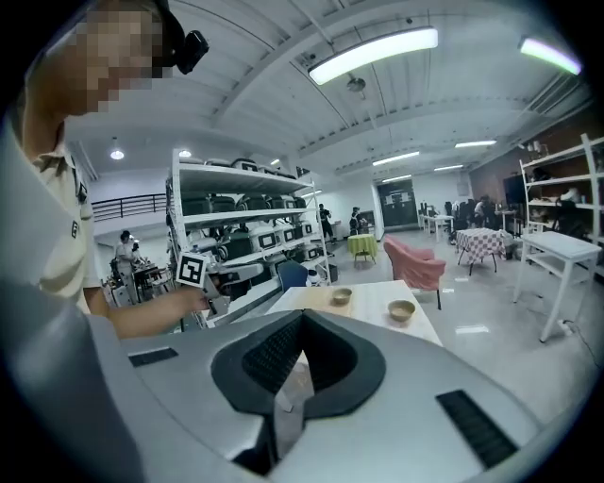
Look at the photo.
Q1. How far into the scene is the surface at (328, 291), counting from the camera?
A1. The surface at (328, 291) sits about 0.89 m away.

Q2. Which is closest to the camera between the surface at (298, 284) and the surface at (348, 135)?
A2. The surface at (298, 284) is closer.

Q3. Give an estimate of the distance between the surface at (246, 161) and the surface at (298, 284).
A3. Roughly 1.61 m.

